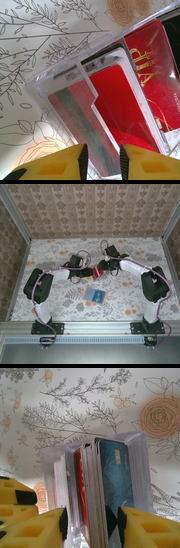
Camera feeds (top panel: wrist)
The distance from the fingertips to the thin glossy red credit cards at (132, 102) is 0.03 m.
